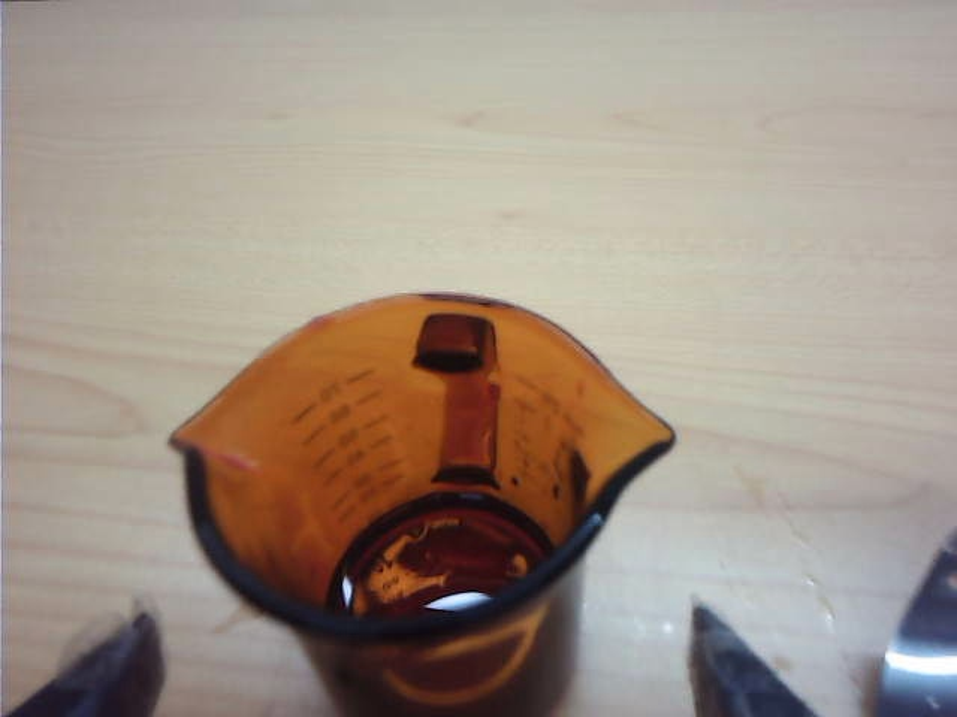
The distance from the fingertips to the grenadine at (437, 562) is five centimetres.
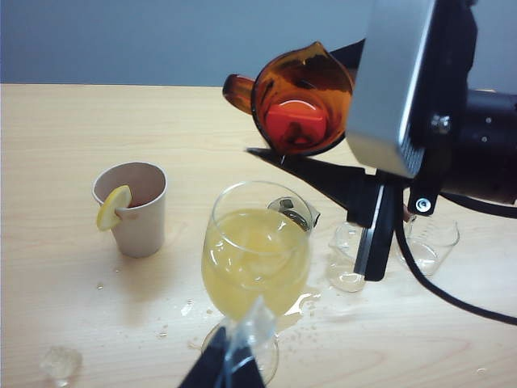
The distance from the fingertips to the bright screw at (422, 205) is fifteen centimetres.
